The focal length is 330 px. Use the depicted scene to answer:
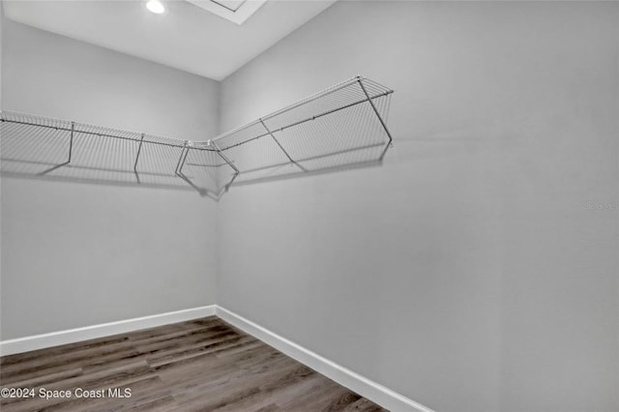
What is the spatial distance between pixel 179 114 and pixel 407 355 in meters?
2.78

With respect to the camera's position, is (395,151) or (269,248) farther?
(269,248)

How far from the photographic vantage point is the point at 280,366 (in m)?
2.21

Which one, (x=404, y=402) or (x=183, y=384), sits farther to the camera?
(x=183, y=384)

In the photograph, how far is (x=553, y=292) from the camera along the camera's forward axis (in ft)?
4.00

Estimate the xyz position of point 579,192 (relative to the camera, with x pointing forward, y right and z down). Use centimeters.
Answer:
(117, 94, -5)

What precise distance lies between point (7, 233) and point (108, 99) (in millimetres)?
1248

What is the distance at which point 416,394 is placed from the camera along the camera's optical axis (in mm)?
1624

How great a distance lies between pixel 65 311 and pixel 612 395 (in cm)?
320

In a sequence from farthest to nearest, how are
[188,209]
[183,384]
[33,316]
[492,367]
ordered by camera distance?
[188,209], [33,316], [183,384], [492,367]

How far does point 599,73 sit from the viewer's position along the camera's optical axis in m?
1.13

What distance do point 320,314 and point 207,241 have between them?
1.60 meters

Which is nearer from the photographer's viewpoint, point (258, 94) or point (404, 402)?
point (404, 402)

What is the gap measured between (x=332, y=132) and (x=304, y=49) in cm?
71

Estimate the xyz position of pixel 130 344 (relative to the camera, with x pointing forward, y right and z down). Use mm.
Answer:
(2535, -1362, 1053)

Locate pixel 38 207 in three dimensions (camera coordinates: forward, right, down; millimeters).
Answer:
(2461, -1999, 11)

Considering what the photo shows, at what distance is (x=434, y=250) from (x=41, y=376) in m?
2.41

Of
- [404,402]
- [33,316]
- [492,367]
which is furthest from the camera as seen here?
[33,316]

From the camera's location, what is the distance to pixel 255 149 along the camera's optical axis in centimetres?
283

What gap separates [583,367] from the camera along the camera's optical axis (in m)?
1.15

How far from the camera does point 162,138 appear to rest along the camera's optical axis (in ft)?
9.23

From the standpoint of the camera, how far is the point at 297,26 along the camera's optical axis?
241cm

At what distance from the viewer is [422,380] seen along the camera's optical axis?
5.26 ft
